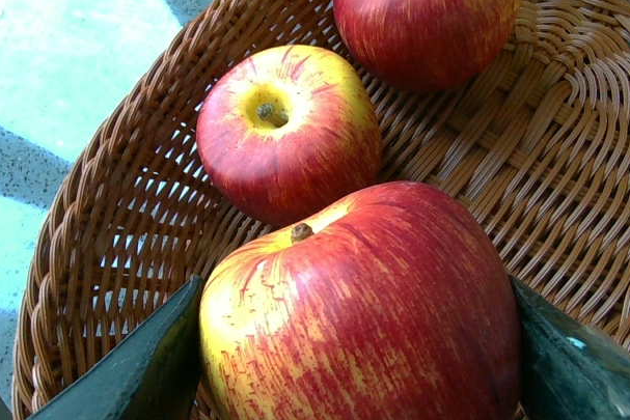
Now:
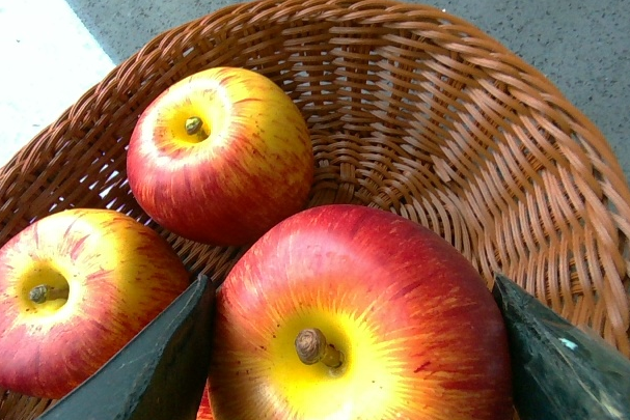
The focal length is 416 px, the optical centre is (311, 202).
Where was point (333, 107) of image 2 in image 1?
out of view
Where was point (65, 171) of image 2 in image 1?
[256, 19]
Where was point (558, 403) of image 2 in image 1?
on the gripper
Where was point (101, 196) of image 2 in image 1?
hidden
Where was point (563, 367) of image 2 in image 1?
on the gripper
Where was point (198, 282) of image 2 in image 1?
on the gripper
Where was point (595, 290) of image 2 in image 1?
out of view
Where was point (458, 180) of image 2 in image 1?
out of view
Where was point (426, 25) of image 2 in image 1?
out of view
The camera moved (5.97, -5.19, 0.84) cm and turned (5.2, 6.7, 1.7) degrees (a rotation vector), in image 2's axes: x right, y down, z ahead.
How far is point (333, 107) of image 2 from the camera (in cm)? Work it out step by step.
Match in image 1: out of view, so can't triangulate
Estimated depth ~ 22.0 cm
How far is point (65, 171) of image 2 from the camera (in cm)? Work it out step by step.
Match in image 1: (256, 19)
Lens distortion: small
Without the rotation = (256, 19) rotated by (-5.2, -6.7, -1.7) degrees = (203, 61)
Parallax in x = 203 - 65 = 138 px
Pixels from centre = 203 - 311 = -108 px
Depth = (focal length * move right - pixels from centre * move ahead) / parallax = (416 * 5.97 - (-108) * 0.84) / 138 = (2483.52 - (-90.72)) / 138 = 2574.24 / 138 = 18.7 cm
